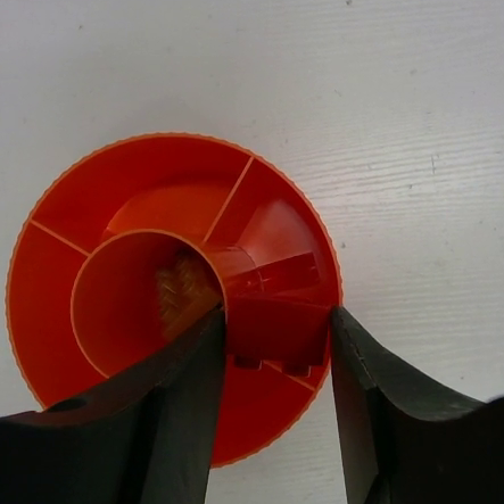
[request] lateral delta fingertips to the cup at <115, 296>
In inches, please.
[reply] 2.8 in left
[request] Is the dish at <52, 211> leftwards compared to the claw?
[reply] yep
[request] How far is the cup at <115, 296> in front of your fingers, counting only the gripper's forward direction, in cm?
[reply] 3.3 cm
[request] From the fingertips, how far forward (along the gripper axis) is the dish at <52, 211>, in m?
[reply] 0.064 m
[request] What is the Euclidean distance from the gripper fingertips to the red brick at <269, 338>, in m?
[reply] 0.008 m
